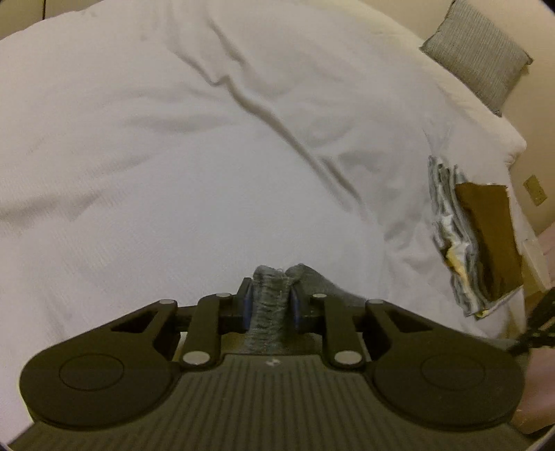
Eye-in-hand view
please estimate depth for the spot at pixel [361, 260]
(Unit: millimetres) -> 212 mm
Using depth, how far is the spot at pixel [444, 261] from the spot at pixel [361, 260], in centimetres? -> 15 cm
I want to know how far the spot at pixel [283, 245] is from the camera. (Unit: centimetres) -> 19 cm
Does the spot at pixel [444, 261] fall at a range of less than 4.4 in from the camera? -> Nope
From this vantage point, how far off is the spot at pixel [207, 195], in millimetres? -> 194 mm
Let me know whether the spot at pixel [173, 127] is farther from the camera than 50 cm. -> Nope
